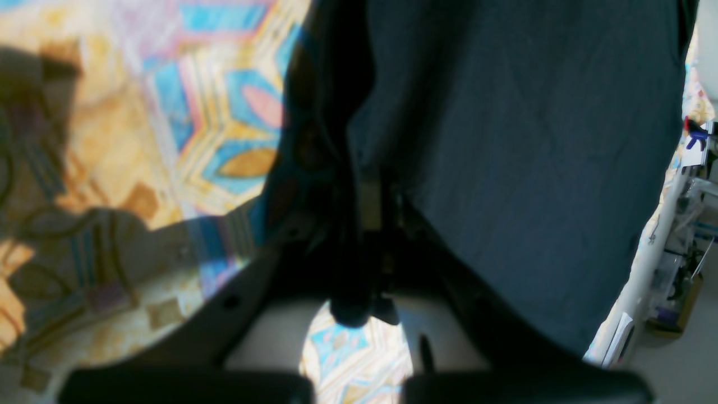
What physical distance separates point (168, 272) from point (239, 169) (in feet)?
0.135

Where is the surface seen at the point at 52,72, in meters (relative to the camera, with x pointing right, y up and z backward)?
(-0.075, 0.032, -0.071)

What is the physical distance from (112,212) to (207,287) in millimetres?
38

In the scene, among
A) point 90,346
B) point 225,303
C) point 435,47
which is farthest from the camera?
point 435,47

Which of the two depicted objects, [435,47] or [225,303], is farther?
[435,47]

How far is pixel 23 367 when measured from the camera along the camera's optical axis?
8.4 centimetres

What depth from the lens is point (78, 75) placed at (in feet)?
0.243

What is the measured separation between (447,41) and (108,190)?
0.134m

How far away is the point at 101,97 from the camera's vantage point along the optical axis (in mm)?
78

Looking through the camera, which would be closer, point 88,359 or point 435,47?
point 88,359

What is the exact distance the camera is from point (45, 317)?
84 mm

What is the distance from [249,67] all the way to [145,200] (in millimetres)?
52

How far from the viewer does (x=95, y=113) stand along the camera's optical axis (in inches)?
3.08

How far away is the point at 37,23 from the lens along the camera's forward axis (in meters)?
0.067

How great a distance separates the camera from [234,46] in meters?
0.092

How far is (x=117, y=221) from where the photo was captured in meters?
0.088

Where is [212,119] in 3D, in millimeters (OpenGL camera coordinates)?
(-47, 27, -95)

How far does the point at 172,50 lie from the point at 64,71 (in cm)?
2.5

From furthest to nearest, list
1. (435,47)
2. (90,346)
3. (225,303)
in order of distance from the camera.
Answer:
(435,47)
(90,346)
(225,303)

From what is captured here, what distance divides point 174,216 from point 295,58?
0.066 m

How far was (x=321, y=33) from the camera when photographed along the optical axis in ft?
0.343

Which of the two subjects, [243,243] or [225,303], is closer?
[225,303]

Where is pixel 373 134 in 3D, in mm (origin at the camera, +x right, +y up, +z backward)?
(4, 29, -125)
